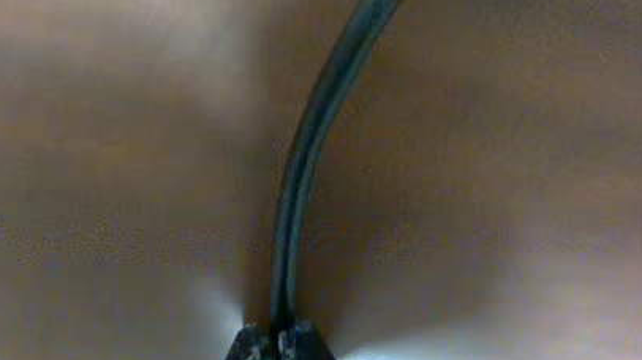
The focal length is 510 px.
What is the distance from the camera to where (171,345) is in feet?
0.316

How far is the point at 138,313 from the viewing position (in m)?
0.095

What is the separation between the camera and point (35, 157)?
0.086m

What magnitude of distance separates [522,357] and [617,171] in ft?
0.117

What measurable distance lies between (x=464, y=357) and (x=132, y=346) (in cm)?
6.2

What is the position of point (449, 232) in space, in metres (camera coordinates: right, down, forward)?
(0.021, 0.009, 0.088)

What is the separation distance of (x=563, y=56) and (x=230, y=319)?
0.070 m

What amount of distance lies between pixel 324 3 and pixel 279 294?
4.9 centimetres

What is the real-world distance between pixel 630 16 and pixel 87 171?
0.088 metres

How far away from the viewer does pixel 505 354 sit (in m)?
0.094

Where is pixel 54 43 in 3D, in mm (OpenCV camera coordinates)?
(-44, -23, 81)

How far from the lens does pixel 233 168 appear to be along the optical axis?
0.279 feet

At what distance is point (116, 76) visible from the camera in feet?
0.269

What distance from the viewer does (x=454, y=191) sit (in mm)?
85

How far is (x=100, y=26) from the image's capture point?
8.0 centimetres

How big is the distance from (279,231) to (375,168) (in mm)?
19

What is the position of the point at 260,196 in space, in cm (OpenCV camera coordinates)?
(-1.0, 0.3, 8.6)

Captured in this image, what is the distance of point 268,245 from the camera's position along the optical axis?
0.088 m
